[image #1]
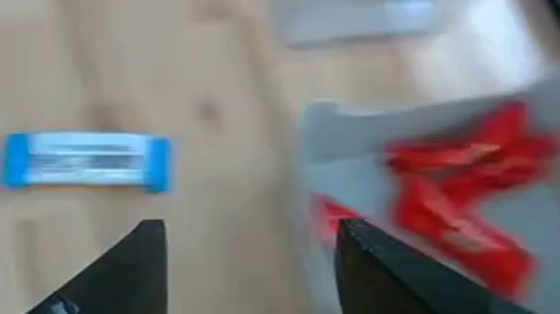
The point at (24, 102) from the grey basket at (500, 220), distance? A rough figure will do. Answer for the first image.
0.30m
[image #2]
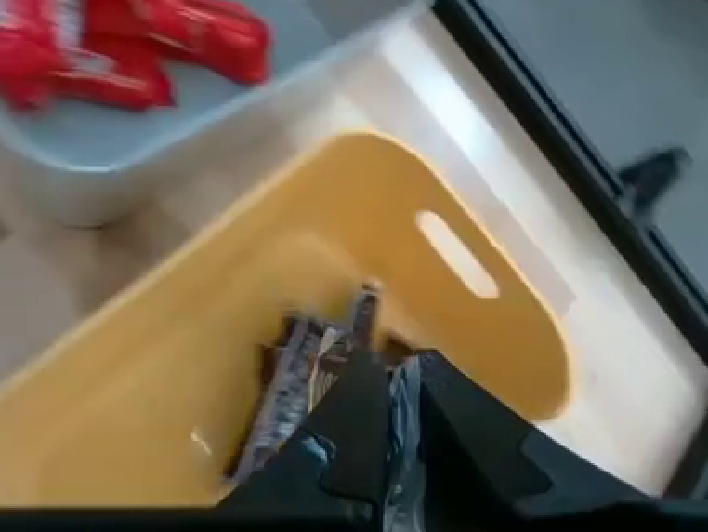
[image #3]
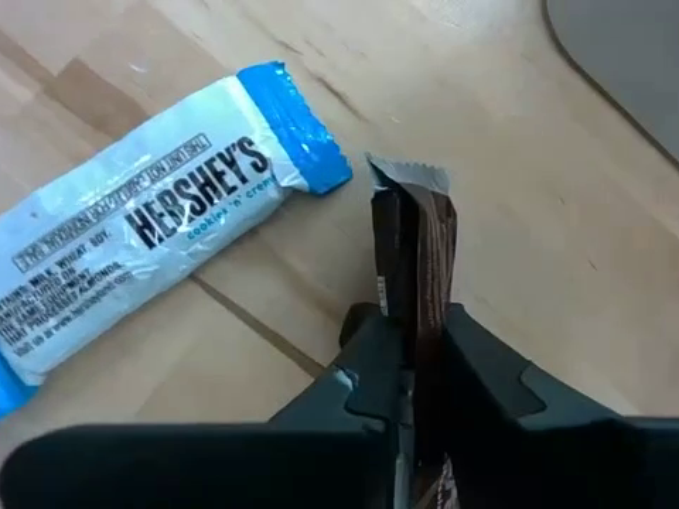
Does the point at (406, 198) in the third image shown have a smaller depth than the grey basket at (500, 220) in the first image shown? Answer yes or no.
yes
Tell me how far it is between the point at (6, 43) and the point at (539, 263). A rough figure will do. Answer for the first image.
0.36m
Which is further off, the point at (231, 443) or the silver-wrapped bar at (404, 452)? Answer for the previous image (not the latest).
the point at (231, 443)
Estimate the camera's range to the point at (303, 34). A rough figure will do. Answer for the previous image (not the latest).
0.32m
